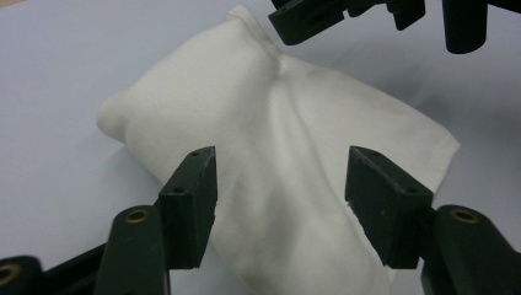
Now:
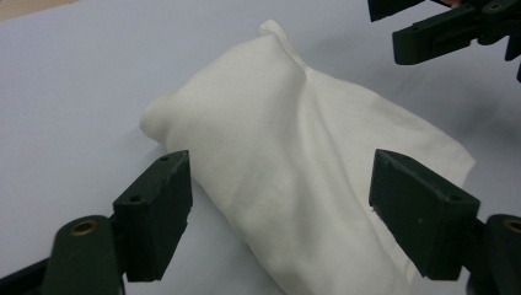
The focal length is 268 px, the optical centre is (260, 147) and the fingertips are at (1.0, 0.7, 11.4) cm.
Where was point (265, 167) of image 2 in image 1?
[228, 163]
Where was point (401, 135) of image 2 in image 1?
[380, 121]
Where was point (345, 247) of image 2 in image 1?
[320, 244]
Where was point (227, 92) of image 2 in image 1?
[187, 83]
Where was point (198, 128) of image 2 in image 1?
[155, 124]
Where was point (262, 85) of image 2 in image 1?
[225, 74]
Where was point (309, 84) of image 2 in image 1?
[281, 71]
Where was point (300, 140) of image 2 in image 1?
[271, 131]
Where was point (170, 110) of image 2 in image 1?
[125, 105]
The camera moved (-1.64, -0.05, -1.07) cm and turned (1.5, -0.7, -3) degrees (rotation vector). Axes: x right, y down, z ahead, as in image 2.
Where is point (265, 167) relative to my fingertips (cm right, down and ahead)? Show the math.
In image 1: (228, 163)
Lens distortion: small
Corrected for the turn = (228, 163) rotated by (-1.5, 0.7, 3) degrees = (230, 168)
Disparity in x = 230 − 265 = -35 px
Pixels from centre = 230 − 260 = -30 px
Depth = (focal length × move right − pixels from centre × move ahead) ÷ disparity = (268 × (-1.64) − (-30) × (-1.07)) ÷ (-35) = (-439.52 − 32.1) ÷ (-35) = -471.62 ÷ (-35) = 13.5 cm
Right of the camera = (x − centre x) × depth ÷ focal length = (265 − 260) × 13.5 ÷ 268 = 0.3 cm
Down from the camera = (y − centre y) × depth ÷ focal length = (167 − 147) × 13.5 ÷ 268 = 1.0 cm
Offset = (right, down, depth) − fingertips = (0.3, 1.0, 13.5) − (1.0, 0.7, 11.4) = (-0.7, 0.3, 2.1) cm
Is that point where the fingertips would close? no
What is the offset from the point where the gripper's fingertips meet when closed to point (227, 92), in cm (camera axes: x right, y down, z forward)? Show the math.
In image 1: (187, 83)
Lens distortion: small
Corrected for the turn = (187, 83) rotated by (-1.5, 0.7, 3) degrees = (194, 87)
Disparity in x = 194 − 227 = -33 px
Pixels from centre = 194 − 260 = -66 px
Depth = (focal length × move right − pixels from centre × move ahead) ÷ disparity = (268 × (-1.64) − (-66) × (-1.07)) ÷ (-33) = (-439.52 − 70.62) ÷ (-33) = -510.14 ÷ (-33) = 15.5 cm
Right of the camera = (x − centre x) × depth ÷ focal length = (227 − 260) × 15.5 ÷ 268 = -1.9 cm
Down from the camera = (y − centre y) × depth ÷ focal length = (92 − 147) × 15.5 ÷ 268 = -3.2 cm
Offset = (right, down, depth) − fingertips = (-1.9, -3.2, 15.5) − (1.0, 0.7, 11.4) = (-2.9, -3.9, 4.1) cm
Is that point where the fingertips would close? no
